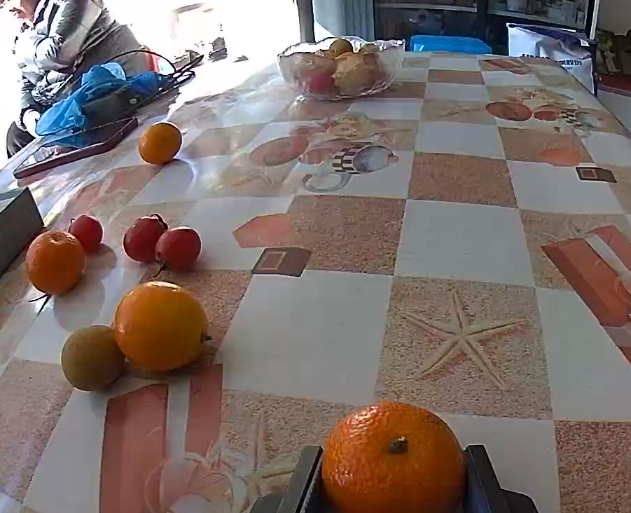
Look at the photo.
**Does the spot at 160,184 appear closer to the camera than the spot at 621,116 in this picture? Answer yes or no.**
Yes

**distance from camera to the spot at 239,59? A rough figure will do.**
126 cm

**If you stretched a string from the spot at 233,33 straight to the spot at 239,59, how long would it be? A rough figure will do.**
11 cm

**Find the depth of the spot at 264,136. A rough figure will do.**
34 cm

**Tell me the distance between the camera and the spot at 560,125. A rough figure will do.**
30 cm

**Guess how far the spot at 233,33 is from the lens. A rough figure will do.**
126 cm

